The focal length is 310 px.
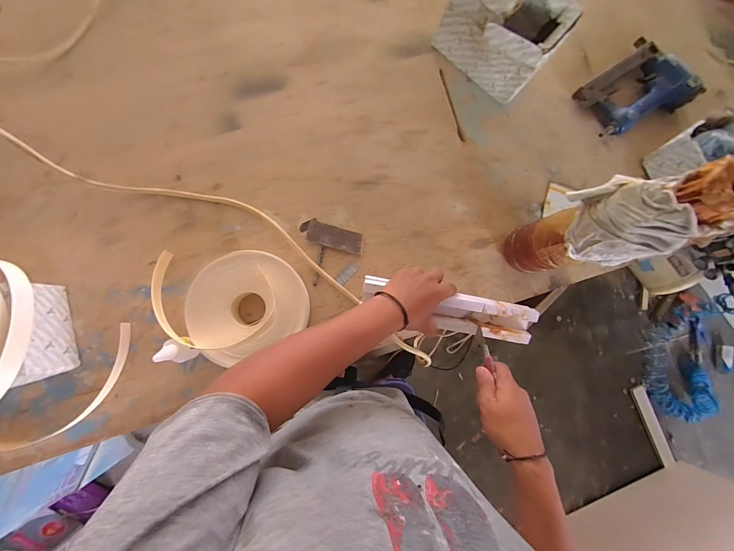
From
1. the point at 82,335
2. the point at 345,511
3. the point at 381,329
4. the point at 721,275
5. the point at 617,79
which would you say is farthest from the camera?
the point at 721,275

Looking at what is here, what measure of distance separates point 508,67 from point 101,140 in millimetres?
703

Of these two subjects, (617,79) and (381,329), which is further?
(617,79)

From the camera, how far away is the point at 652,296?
1.489m

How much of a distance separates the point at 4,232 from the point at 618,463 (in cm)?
218.9

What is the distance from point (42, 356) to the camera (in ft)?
1.349

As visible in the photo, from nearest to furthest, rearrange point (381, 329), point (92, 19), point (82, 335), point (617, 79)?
point (381, 329) → point (82, 335) → point (92, 19) → point (617, 79)

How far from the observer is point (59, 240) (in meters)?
0.483

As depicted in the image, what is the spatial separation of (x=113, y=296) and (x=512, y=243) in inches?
26.23

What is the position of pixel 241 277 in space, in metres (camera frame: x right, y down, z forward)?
(-0.189, 0.003, 0.465)

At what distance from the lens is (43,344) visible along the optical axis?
41.7 centimetres

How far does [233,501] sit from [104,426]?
16.19 inches

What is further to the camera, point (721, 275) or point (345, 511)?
point (721, 275)

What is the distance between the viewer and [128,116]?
0.529m

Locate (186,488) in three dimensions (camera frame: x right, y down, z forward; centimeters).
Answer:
(-11.6, 13.7, 19.9)

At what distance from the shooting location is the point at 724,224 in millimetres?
288

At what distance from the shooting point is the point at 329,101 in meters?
0.569

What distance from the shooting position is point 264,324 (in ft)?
1.494

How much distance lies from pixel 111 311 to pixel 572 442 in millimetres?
1829

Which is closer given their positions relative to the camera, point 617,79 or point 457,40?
point 457,40

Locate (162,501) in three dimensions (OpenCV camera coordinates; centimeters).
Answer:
(-12.5, 13.8, 19.0)

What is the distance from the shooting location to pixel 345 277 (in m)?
0.534

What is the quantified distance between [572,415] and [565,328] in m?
0.409
